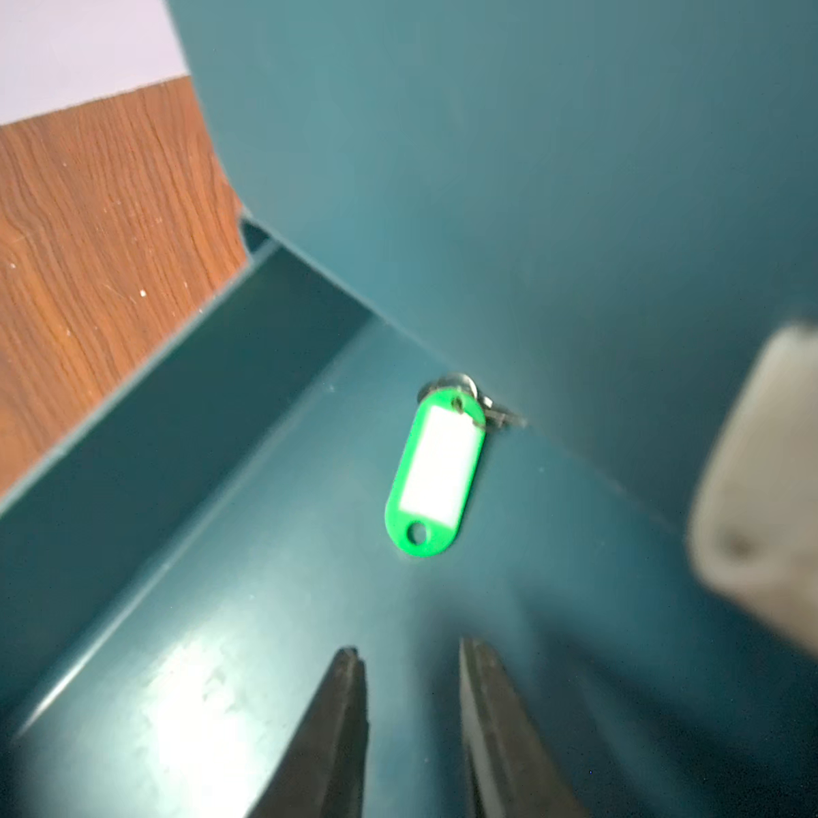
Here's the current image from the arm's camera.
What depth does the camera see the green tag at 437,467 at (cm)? ~15 centimeters
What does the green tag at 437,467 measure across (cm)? ~2 centimeters
